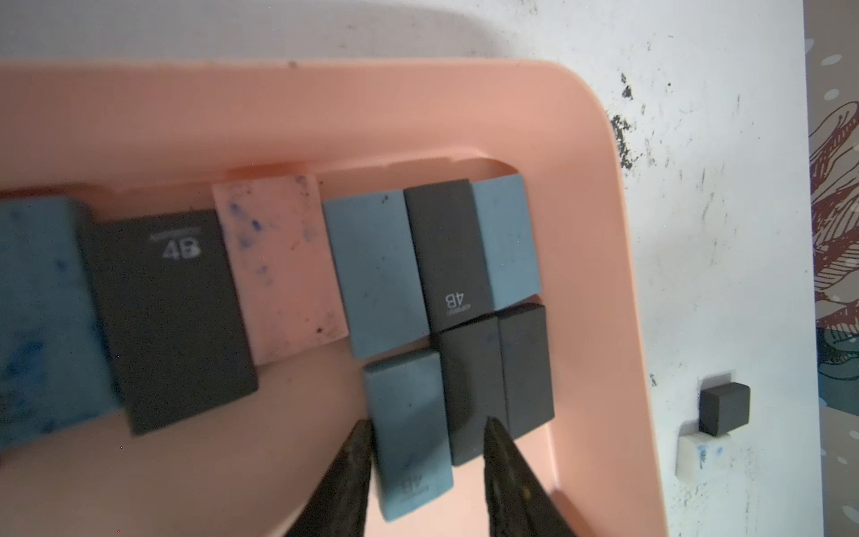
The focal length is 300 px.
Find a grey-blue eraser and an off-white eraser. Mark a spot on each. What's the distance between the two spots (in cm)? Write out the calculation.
Grey-blue eraser: at (365, 220), depth ~ 8.9 cm
Off-white eraser: at (702, 450), depth ~ 18.1 cm
Offset across the image ~ 21.8 cm
Depth offset = 18.1 - 8.9 = 9.2 cm
Straight-line distance = sqrt(offset across the image**2 + depth offset**2) = sqrt(21.8**2 + 9.2**2) = 23.7 cm
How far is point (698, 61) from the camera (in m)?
0.191
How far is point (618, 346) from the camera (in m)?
0.103
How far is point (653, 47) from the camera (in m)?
0.170
